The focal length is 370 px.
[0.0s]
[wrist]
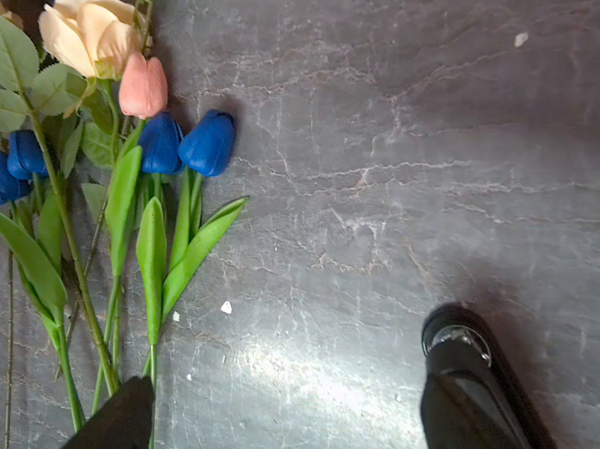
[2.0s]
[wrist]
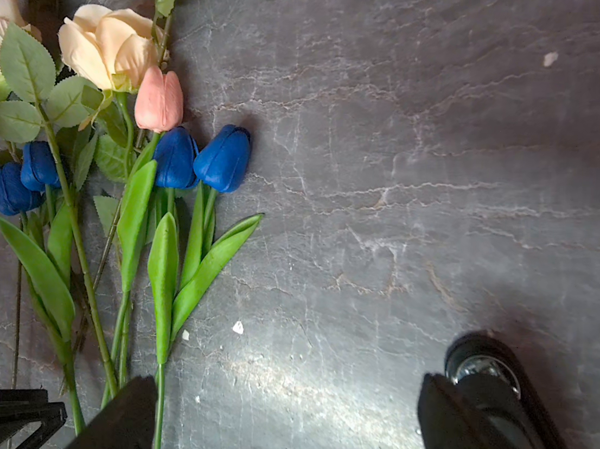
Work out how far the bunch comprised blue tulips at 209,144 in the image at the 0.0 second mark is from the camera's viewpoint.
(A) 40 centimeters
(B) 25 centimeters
(B) 25 centimeters
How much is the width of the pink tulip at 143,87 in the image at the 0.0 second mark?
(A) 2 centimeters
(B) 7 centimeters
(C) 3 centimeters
(C) 3 centimeters
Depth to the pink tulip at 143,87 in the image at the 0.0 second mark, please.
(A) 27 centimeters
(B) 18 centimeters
(A) 27 centimeters
